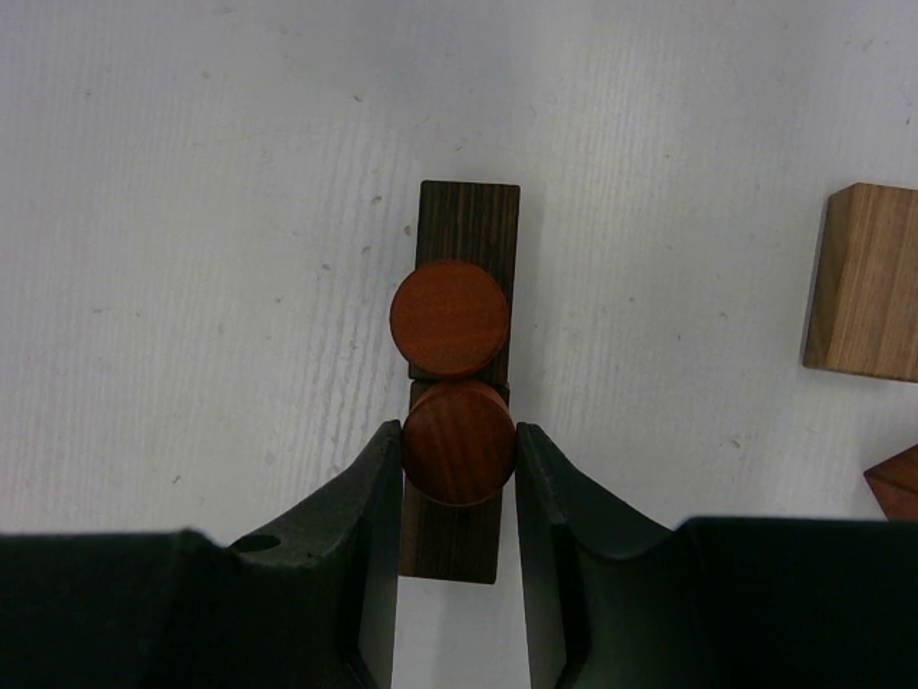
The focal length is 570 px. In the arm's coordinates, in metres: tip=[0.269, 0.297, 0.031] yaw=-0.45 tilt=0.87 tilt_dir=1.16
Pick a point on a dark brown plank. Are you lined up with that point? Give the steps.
Dark brown plank: at (466, 221)
Spot straight below the gripper: (465, 421)
Gap right in the image ~ 0.000 m
Gap up in the image ~ 0.055 m
Image right, in the arm's axes = (cos(yaw), sin(yaw)) = (cos(-0.45), sin(-0.45)) = (0.900, -0.435)
Image up, in the arm's axes = (-sin(yaw), cos(yaw)) = (0.435, 0.900)
Move = gap right * image right + gap up * image up = 0.000 * (0.900, -0.435) + 0.055 * (0.435, 0.900) = (0.024, 0.050) m
Goal = tip + move = (0.269, 0.297) + (0.024, 0.050) = (0.293, 0.347) m
Length of the move = sqrt(0.024**2 + 0.050**2) = 0.055 m
Lined up (within 0.02 m)? 0.055 >= 0.02, so no
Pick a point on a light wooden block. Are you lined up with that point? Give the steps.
Light wooden block: at (862, 333)
Spot straight below the gripper: (465, 421)
Gap right in the image ~ 0.121 m
Gap up in the image ~ 0.023 m
Image right, in the arm's axes = (cos(yaw), sin(yaw)) = (cos(-0.45), sin(-0.45)) = (0.900, -0.435)
Image up, in the arm's axes = (-sin(yaw), cos(yaw)) = (0.435, 0.900)
Move = gap right * image right + gap up * image up = 0.121 * (0.900, -0.435) + 0.023 * (0.435, 0.900) = (0.119, -0.032) m
Goal = tip + move = (0.269, 0.297) + (0.119, -0.032) = (0.388, 0.265) m
Length of the move = sqrt(0.119**2 + (-0.032)**2) = 0.123 m
Lined up (within 0.02 m)? 0.123 >= 0.02, so no
